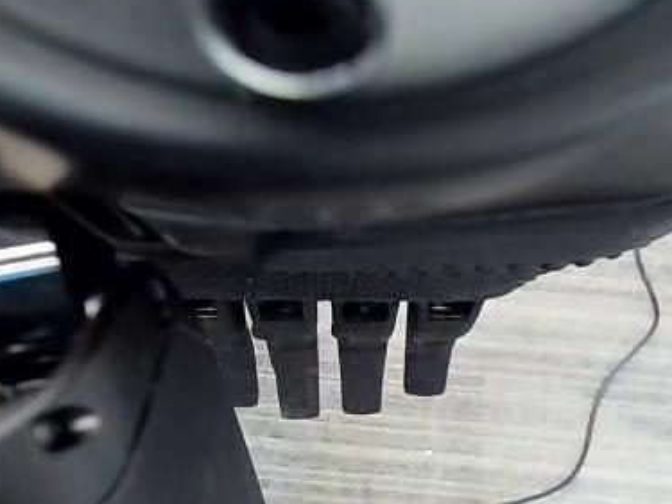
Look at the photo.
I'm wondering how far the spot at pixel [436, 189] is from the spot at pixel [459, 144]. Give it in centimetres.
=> That's roughly 0.6 centimetres.
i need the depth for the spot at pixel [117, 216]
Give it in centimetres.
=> 6.3 centimetres, roughly.
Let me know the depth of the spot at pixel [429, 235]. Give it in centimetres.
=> Maybe 7.4 centimetres.
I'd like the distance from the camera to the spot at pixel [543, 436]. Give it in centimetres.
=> About 61.7 centimetres from the camera.
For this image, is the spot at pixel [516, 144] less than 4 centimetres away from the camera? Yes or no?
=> No.
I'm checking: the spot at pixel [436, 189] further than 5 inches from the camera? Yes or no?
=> No.
